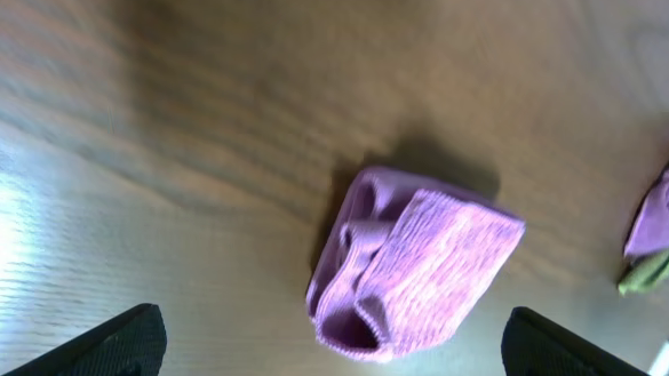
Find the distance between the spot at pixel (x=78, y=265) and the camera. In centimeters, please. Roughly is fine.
Approx. 17 cm

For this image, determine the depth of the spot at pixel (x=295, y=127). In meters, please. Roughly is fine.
Approx. 0.20 m

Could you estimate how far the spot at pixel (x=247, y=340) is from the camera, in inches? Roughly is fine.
Approx. 9 in

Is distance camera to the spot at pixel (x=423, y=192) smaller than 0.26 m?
Yes

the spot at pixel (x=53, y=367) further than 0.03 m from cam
Yes

